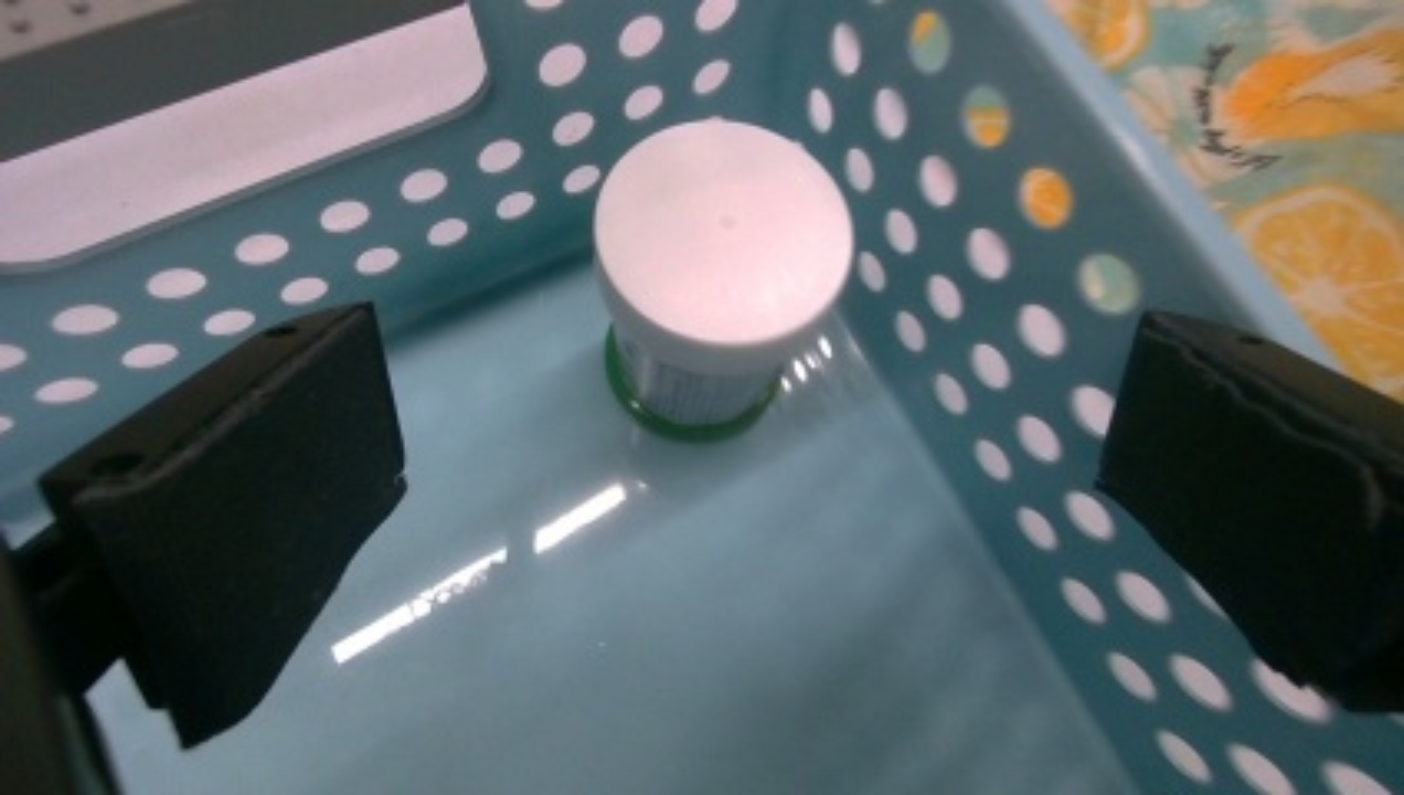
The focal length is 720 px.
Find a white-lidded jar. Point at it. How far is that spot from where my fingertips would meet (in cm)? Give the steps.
Where the fingertips would meet: pixel (733, 366), depth ≈ 10.8 cm
White-lidded jar: pixel (723, 223), depth ≈ 11.2 cm
Ahead = object depth − fingertip depth = 11.2 − 10.8 = 0.4 cm
Right of the fingertips ≈ -0.1 cm
Down from the fingertips ≈ -2.2 cm
Straight-line distance = √(ahead² + right² + down²) = √(0.4² + (-0.1)² + (-2.2)²) = 2.2 cm
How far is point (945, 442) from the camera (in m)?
0.151
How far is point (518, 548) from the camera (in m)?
0.147
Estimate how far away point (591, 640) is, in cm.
14.3
